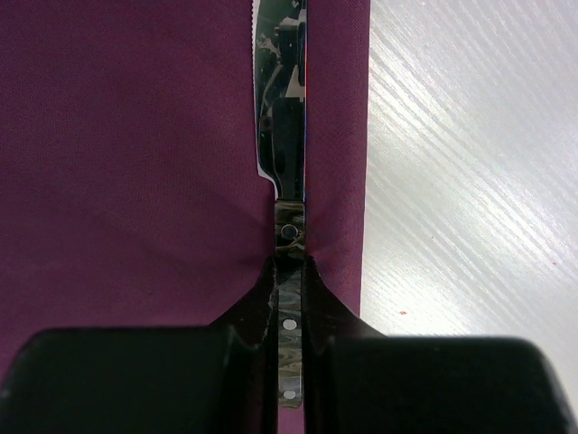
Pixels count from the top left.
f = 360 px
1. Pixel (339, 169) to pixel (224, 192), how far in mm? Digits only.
45
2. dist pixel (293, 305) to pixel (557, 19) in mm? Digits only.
146
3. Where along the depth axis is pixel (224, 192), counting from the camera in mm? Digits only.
134
